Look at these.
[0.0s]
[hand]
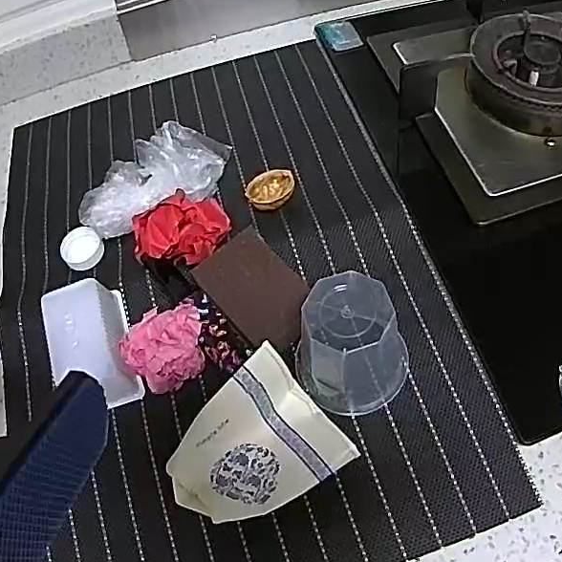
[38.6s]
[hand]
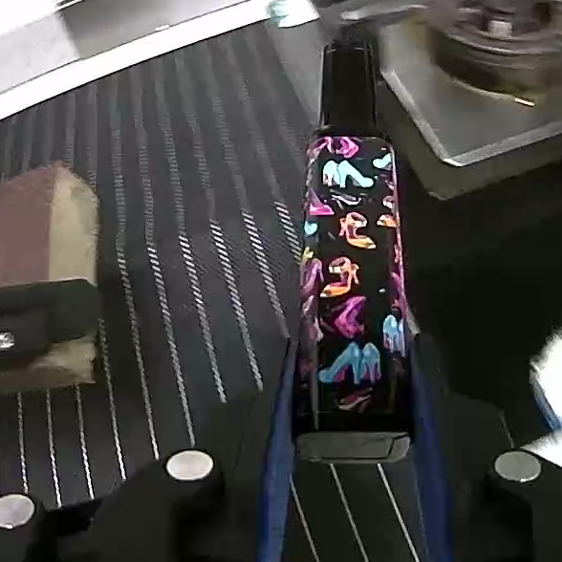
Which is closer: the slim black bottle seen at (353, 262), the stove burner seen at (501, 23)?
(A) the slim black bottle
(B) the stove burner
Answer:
A
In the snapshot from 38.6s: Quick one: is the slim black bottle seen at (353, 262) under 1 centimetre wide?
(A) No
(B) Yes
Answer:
A
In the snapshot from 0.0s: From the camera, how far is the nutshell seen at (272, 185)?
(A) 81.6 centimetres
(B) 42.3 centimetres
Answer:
B
